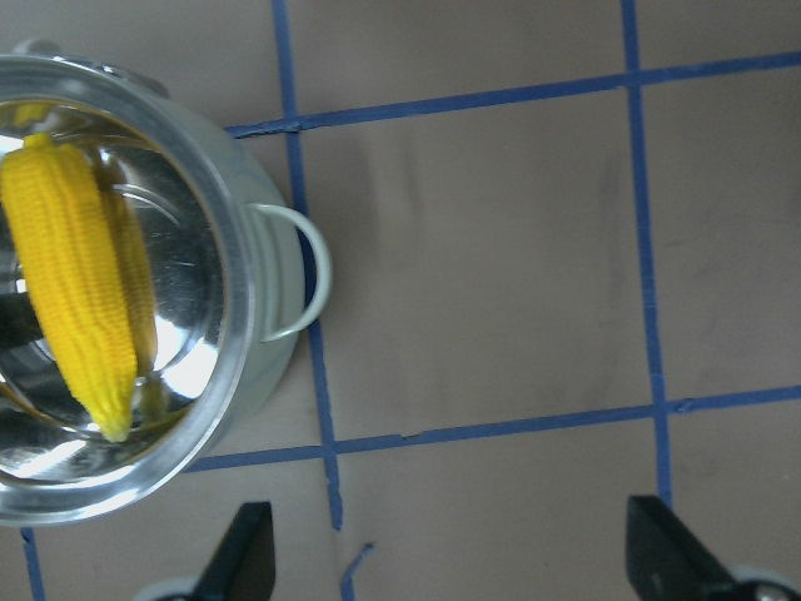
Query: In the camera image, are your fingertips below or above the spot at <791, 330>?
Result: The fingertips appear below the spot at <791, 330> in the camera image.
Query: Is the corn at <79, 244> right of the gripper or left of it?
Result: Pretty sure it's left.
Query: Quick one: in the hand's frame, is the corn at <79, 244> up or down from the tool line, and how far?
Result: The gripper should go 0.073 meters up.
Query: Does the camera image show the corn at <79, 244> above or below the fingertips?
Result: In the camera image, the corn at <79, 244> is above the fingertips.
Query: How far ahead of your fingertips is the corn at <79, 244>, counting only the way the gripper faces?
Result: 0.180 meters ahead.
